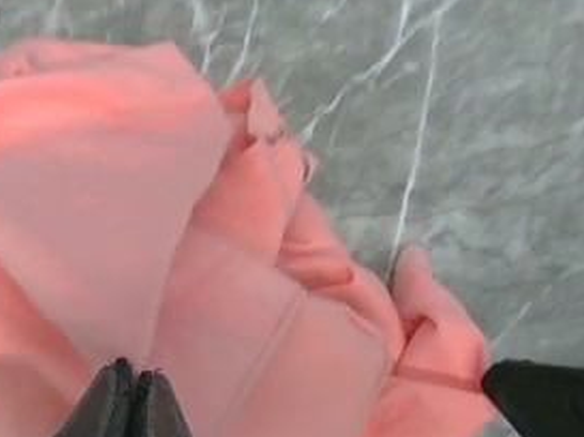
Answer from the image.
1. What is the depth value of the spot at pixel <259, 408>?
Measured from the camera, the spot at pixel <259, 408> is 25.9 cm away.
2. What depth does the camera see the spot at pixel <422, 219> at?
The camera sees the spot at pixel <422, 219> at a depth of 42.3 cm.
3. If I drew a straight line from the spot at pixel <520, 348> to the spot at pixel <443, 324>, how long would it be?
The distance from the spot at pixel <520, 348> to the spot at pixel <443, 324> is 9.3 cm.
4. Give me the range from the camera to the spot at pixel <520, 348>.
The distance from the camera to the spot at pixel <520, 348> is 44.2 cm.
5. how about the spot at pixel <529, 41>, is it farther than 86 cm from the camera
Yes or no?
No
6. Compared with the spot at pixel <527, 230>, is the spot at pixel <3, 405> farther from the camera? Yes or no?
No
